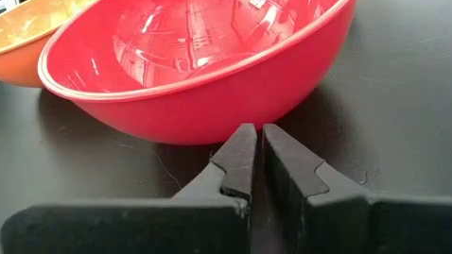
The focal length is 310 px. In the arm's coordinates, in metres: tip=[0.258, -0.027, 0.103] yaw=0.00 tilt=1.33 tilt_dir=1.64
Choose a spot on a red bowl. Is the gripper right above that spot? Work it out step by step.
Red bowl: at (205, 38)
Where the gripper would land: below the picture
Offset right in the picture ≈ -0.052 m
Offset up in the picture ≈ 0.239 m
Picture right, in the arm's axes = (cos(yaw), sin(yaw)) = (cos(0.00), sin(0.00)) = (1.000, 0.000)
Picture up, in the arm's axes = (-sin(yaw), cos(yaw)) = (0.000, 1.000)
Move = offset right × picture right + offset up × picture up = -0.052 × (1.000, 0.000) + 0.239 × (0.000, 1.000) = (-0.052, 0.239) m
Target = tip + move = (0.258, -0.027) + (-0.052, 0.239) = (0.206, 0.212) m
Distance to move = √((-0.052)² + 0.239²) = 0.245 m
Lined up (within 0.02 m)? 0.245 ≥ 0.02, so no
